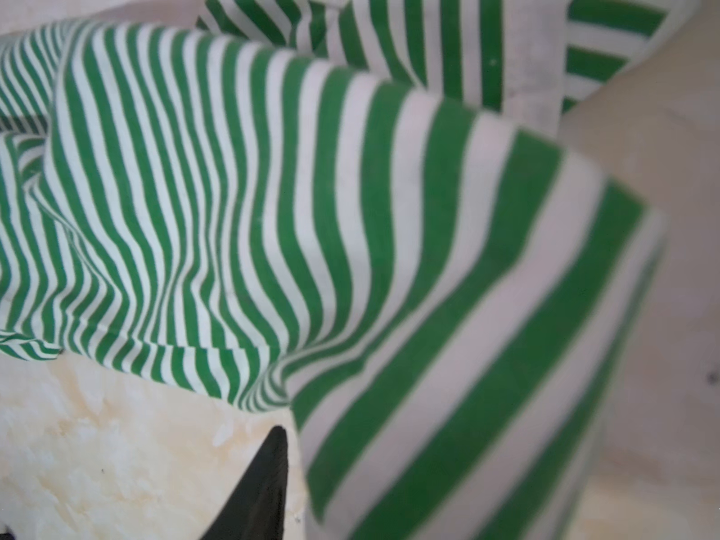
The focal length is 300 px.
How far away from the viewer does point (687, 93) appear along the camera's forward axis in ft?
0.264

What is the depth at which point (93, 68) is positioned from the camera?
0.283 ft

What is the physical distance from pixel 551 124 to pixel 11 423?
0.366 metres

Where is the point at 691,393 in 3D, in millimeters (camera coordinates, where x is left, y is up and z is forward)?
(-90, -32, 90)

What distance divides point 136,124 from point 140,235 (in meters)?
0.038

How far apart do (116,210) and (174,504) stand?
0.516ft

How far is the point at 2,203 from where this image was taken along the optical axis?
129mm

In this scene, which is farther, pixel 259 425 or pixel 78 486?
pixel 78 486

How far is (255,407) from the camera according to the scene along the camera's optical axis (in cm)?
13.0

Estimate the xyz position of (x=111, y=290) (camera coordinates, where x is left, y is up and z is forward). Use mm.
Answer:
(115, -9, 131)

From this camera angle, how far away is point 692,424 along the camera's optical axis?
0.091 m

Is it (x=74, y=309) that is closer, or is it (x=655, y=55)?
(x=655, y=55)

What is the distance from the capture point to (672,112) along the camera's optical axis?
82mm

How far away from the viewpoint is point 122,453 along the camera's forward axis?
0.171 m

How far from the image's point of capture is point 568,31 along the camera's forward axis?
0.265ft

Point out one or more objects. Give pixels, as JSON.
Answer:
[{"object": "striped garment", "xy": [329, 224]}]

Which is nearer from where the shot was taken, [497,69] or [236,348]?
[497,69]

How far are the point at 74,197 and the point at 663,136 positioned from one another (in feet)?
0.593
